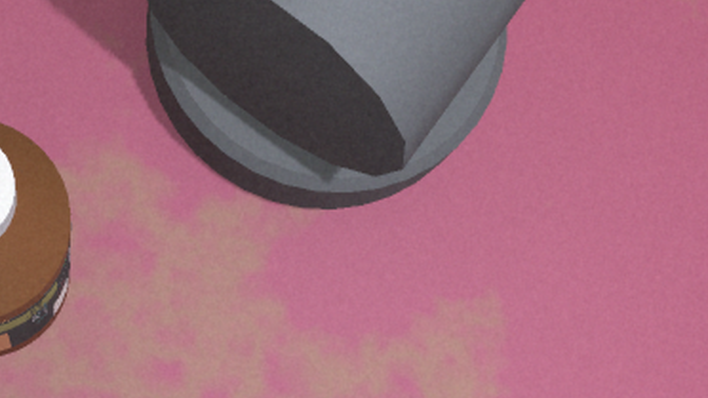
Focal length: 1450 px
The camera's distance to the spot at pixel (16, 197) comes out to 377 mm.
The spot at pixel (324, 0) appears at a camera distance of 381 mm.
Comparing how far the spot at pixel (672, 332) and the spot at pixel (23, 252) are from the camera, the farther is the spot at pixel (672, 332).
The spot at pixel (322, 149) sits 451 mm from the camera.
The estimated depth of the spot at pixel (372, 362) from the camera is 505 mm.
